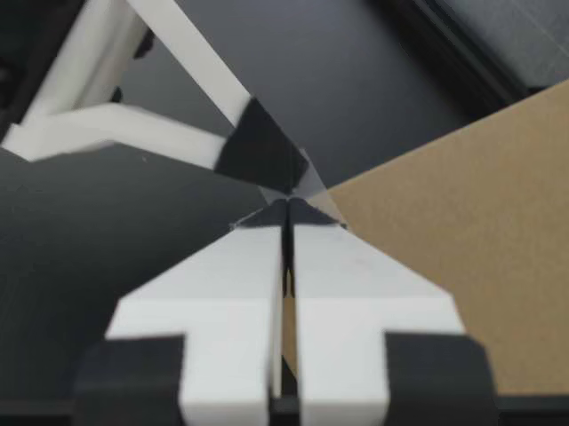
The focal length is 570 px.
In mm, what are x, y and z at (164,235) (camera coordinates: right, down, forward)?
(-67, 8, 326)

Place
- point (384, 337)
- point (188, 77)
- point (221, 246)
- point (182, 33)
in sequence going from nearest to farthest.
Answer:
point (384, 337) < point (221, 246) < point (182, 33) < point (188, 77)

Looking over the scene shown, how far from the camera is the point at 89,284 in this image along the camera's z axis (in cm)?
30.9

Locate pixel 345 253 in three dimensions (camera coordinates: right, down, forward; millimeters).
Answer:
(10, 5, 87)

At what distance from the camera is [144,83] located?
38.4cm

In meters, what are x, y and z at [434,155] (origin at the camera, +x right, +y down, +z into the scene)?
(0.051, -0.022, 0.189)

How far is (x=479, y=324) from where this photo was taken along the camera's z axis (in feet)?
0.55

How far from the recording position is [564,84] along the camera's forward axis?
7.77 inches

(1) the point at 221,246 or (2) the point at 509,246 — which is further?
(2) the point at 509,246

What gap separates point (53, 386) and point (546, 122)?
0.25 meters

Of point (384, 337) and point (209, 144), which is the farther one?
point (209, 144)

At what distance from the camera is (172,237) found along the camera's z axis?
0.33 m

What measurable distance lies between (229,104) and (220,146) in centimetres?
1.2

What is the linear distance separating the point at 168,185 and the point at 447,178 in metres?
0.20

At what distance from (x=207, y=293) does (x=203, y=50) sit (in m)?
0.09

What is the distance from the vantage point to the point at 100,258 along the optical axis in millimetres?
317

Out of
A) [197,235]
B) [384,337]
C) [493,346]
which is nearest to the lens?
[384,337]

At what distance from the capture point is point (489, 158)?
189 millimetres

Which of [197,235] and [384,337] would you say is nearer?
[384,337]

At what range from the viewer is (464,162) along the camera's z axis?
188 millimetres

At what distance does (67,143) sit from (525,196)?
140 mm

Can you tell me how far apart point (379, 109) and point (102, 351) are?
0.34 metres

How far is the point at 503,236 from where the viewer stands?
179 millimetres
